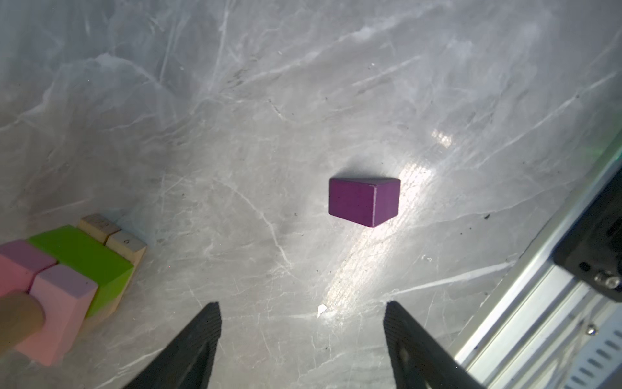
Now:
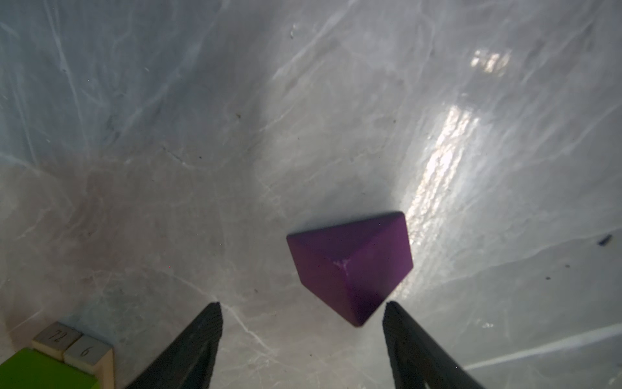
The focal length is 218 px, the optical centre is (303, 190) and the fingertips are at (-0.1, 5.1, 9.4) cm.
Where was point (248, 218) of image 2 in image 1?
[309, 161]
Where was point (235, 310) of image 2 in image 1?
[274, 226]
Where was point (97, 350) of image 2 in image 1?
[136, 243]
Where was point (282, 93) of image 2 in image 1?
[355, 94]
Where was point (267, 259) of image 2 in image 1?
[311, 192]
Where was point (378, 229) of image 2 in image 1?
[388, 181]
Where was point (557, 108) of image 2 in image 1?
[476, 144]
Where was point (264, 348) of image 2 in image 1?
[285, 261]
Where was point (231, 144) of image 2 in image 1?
[315, 112]
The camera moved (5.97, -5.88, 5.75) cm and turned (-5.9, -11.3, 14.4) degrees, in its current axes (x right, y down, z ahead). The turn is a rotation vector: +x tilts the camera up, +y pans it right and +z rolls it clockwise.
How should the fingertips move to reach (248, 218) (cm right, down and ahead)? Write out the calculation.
Same point in image 1: (309, 161)
Lens distortion: small
Corrected for the turn = (309, 161) rotated by (5.9, 11.3, -14.4) degrees = (342, 131)
Shift in x = 342 - 248 = 94 px
Pixels from centre = 342 - 303 = 39 px
Depth = (focal length * move right - pixels from centre * move ahead) / shift = (218 * 5.97 - 39 * 5.75) / 94 = (1301.46 - 224.25) / 94 = 1077.21 / 94 = 11.5 cm
Right of the camera: about -2.9 cm
Down from the camera: about 1.3 cm
Offset = (right, down, depth) - fingertips = (-2.9, 1.3, 11.5) - (-0.1, 5.1, 9.4) = (-2.8, -3.8, 2.1) cm
If I closed now, would that point be between the fingertips? no
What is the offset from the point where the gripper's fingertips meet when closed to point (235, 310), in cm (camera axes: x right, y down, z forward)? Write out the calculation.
Same point in image 1: (274, 226)
Lens distortion: small
Corrected for the turn = (274, 226) rotated by (5.9, 11.3, -14.4) degrees = (324, 204)
Shift in y = 204 - 310 = -106 px
Pixels from centre = 204 - 190 = 14 px
Depth = (focal length * move down - pixels from centre * move ahead) / shift = (218 * (-5.88) - 14 * 5.75) / (-106) = (-1281.84 - 80.5) / (-106) = -1362.34 / (-106) = 12.9 cm
Right of the camera: about -4.0 cm
Down from the camera: about 6.6 cm
Offset = (right, down, depth) - fingertips = (-4.0, 6.6, 12.9) - (-0.1, 5.1, 9.4) = (-3.9, 1.5, 3.5) cm
If I closed now, would that point be between the fingertips? no
